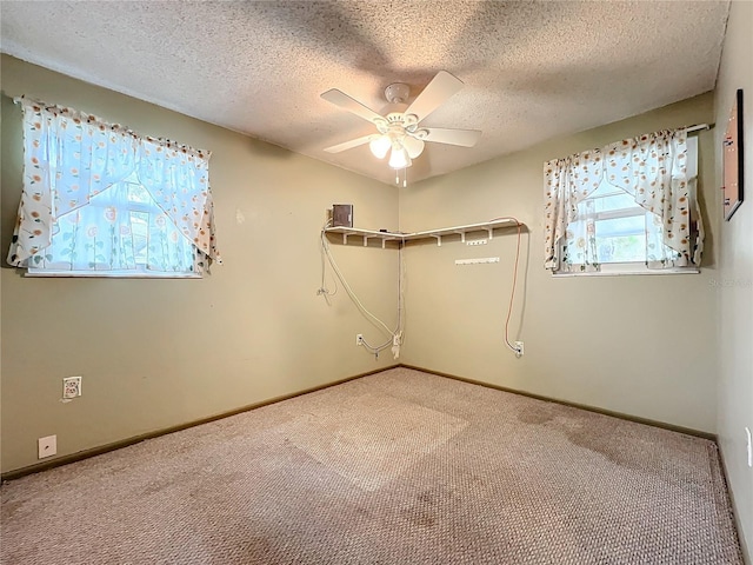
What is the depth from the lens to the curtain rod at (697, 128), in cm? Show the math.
Edge pixels: (685, 129), (712, 124)
Actual size parallel to the image plane ≈ 18.9 cm
Size in the image = √((712 - 685)² + (129 - 124)²) = 27 px
Focal length ≈ 320 px
Depth = focal length · actual size / size in the image = 320 · 18.9 / 27 = 224.0 cm
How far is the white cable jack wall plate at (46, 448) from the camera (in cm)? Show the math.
Edge pixels: (47, 436), (47, 457)
Actual size parallel to the image plane ≈ 12.8 cm
Size in the image = 457 - 436 = 21 px
Depth = focal length · actual size / size in the image = 320 · 12.8 / 21 = 195.0 cm
